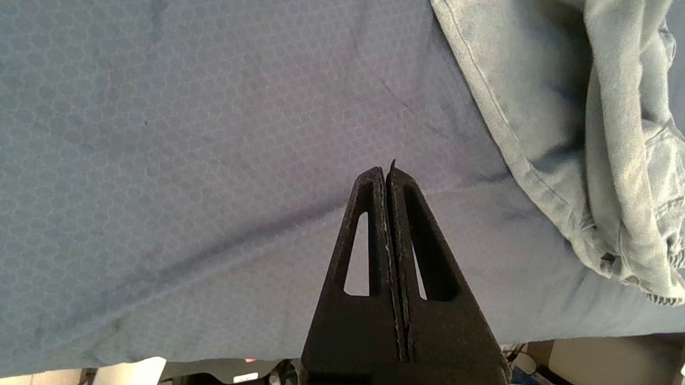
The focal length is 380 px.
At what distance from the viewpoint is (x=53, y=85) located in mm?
189

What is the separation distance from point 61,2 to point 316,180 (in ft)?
0.546

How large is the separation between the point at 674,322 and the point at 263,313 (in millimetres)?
831

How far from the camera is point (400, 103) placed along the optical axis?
29.5 centimetres

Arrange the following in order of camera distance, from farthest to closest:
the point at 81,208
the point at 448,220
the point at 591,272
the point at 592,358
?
the point at 592,358 → the point at 591,272 → the point at 448,220 → the point at 81,208

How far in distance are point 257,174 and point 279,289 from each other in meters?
0.090

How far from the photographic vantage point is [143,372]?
1.840 feet

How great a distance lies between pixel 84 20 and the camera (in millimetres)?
189

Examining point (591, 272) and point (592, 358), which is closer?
point (591, 272)

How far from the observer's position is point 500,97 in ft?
1.107

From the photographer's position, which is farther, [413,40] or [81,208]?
[413,40]

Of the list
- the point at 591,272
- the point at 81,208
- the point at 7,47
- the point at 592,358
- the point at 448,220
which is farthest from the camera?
the point at 592,358

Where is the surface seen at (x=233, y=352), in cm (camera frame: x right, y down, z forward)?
(-8.4, 12.5, 29.8)

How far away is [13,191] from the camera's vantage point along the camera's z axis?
19.1 centimetres

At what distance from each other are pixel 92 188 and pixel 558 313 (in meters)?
0.526

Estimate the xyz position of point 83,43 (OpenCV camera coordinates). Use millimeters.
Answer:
(-128, -74, 191)

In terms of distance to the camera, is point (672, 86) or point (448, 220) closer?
point (448, 220)

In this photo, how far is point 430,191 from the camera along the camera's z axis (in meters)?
0.325

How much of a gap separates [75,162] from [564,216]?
43.3 centimetres

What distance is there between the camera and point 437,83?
0.309 metres

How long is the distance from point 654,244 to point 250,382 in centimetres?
63.3

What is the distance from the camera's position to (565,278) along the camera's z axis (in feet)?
1.532

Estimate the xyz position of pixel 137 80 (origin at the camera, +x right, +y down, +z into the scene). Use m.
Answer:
(-0.109, -0.060, 0.206)
